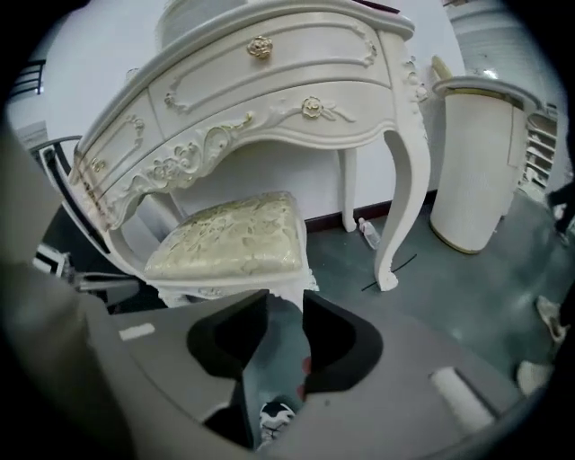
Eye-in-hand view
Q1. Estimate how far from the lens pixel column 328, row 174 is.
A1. 62.2 centimeters.

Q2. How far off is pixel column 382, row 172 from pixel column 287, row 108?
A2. 70.2 centimeters.

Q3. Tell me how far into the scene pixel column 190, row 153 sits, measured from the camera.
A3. 17.8 centimeters.

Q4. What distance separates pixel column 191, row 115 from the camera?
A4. 14.8 centimeters.

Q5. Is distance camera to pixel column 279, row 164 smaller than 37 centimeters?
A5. No.

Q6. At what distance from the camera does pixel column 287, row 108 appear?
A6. 14.6 centimeters.

